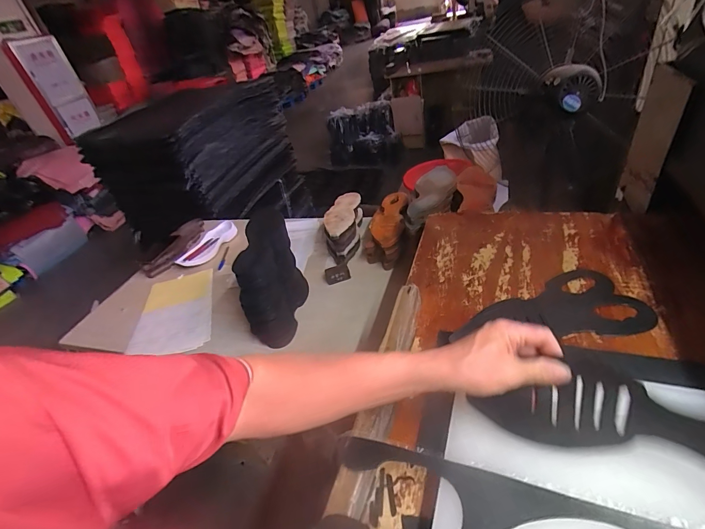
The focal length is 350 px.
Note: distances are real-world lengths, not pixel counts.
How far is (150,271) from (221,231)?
28.4 cm

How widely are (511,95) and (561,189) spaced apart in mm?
402

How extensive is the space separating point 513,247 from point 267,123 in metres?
1.869

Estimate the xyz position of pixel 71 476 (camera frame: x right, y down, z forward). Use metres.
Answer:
(-0.156, 0.118, 0.194)

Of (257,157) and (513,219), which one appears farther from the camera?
(257,157)

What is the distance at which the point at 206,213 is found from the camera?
168.4cm

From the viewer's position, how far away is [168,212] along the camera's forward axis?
1699mm

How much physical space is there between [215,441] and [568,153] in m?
1.397

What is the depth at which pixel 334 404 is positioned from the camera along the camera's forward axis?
1.192ft

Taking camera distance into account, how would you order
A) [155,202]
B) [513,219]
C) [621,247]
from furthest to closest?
1. [155,202]
2. [513,219]
3. [621,247]

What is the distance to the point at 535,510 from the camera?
0.330 m

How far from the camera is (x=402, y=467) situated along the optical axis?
0.416 meters

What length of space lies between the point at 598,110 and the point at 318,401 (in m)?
1.380

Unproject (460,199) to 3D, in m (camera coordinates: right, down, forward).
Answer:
(0.302, -0.181, 0.976)

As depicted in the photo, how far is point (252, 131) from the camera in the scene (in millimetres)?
1995

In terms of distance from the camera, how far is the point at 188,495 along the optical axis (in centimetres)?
130.7

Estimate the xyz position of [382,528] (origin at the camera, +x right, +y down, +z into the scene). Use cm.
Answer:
(3.3, 28.3, 37.6)

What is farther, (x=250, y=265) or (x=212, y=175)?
(x=212, y=175)

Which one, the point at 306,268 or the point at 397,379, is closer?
the point at 397,379

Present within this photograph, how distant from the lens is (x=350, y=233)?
1.060 m

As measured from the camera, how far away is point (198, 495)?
130.7 cm

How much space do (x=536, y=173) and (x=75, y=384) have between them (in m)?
1.618

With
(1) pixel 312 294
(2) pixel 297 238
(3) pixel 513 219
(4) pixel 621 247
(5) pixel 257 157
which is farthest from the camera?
(5) pixel 257 157
